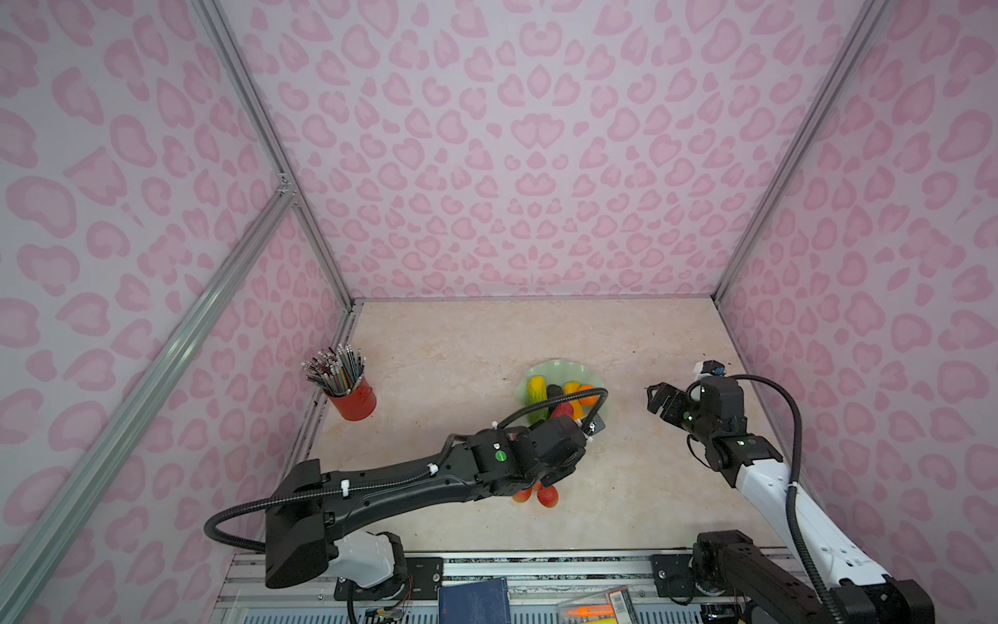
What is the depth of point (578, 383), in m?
0.991
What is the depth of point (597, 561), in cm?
77.7
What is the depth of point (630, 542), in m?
0.794
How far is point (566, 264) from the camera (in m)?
1.174
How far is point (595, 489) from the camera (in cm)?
86.2
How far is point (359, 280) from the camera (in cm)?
121.2
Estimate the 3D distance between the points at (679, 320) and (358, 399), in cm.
93.2
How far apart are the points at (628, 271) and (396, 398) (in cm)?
77.0
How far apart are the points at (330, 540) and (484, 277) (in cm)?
88.3
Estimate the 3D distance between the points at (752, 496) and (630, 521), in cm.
32.8
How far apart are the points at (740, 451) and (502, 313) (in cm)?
76.4
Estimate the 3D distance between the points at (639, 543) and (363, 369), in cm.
70.2
